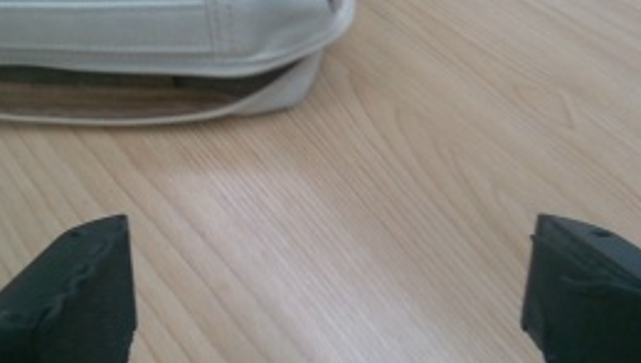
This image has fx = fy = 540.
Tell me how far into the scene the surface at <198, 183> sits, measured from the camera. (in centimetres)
21.4 cm
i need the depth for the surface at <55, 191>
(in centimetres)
21.0 cm
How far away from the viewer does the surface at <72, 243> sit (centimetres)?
8.1 cm
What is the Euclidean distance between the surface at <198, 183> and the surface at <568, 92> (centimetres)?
16.9 cm
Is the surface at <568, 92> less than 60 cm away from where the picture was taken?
yes
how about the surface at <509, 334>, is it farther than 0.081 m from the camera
yes
